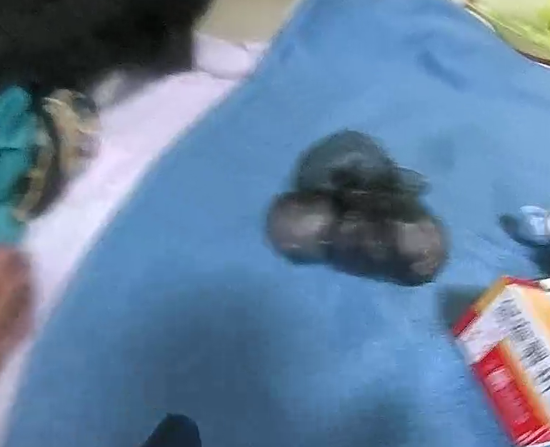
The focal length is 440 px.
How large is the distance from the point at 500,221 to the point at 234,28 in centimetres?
49.1

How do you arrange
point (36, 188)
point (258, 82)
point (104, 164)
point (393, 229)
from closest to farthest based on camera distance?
point (393, 229), point (36, 188), point (104, 164), point (258, 82)

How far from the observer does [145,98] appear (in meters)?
0.505

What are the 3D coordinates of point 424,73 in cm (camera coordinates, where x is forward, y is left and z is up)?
(48.8, -17.1, 18.8)

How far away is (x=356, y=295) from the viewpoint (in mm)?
250

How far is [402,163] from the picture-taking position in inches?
13.63

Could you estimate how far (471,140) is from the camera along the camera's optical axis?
373mm

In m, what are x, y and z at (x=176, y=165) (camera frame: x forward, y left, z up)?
(0.364, 0.084, 0.050)

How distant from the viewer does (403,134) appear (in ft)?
1.247

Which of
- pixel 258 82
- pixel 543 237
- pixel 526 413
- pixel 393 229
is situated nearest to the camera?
pixel 526 413

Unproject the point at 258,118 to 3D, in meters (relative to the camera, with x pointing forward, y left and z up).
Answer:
(0.414, 0.018, 0.100)

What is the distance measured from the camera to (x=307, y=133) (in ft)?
1.265

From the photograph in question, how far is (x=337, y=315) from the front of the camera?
0.786ft

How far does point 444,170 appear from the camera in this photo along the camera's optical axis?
1.107ft

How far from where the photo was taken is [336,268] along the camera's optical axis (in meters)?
0.266

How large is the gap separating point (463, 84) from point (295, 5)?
0.289 m

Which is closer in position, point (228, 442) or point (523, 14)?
point (228, 442)

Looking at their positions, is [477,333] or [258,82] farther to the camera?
[258,82]

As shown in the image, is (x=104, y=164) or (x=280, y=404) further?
(x=104, y=164)

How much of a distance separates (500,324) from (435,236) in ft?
0.205

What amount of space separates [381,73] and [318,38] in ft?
0.362

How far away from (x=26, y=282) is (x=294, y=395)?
22.1 cm

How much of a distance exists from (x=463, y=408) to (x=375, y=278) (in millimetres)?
95
